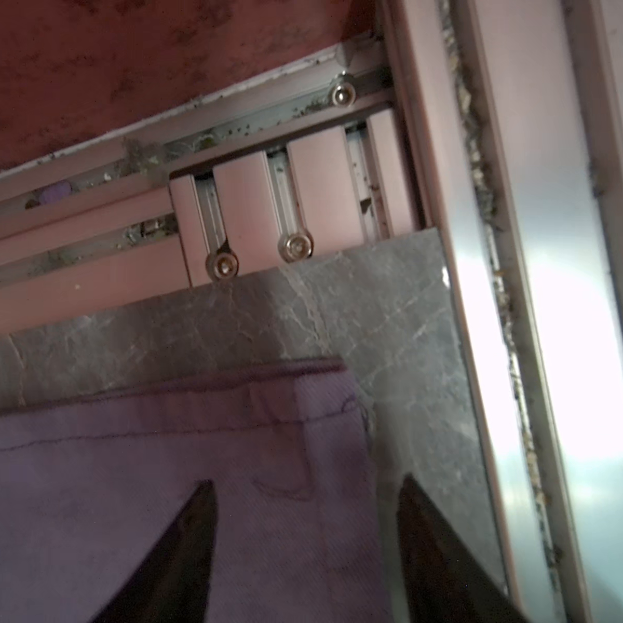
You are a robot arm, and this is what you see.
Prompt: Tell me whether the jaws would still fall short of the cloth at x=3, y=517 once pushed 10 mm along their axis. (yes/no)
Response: Yes

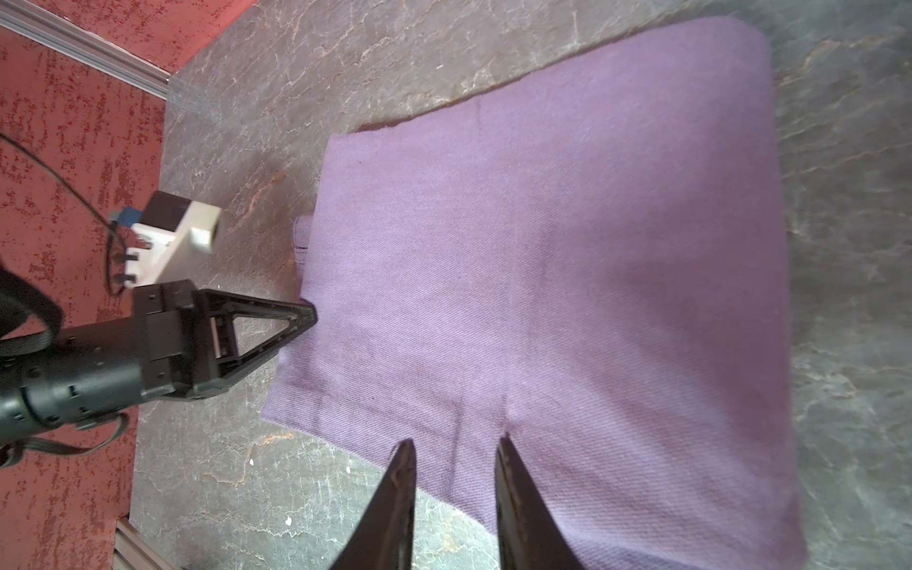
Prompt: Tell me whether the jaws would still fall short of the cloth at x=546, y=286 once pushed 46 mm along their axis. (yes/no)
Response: Yes

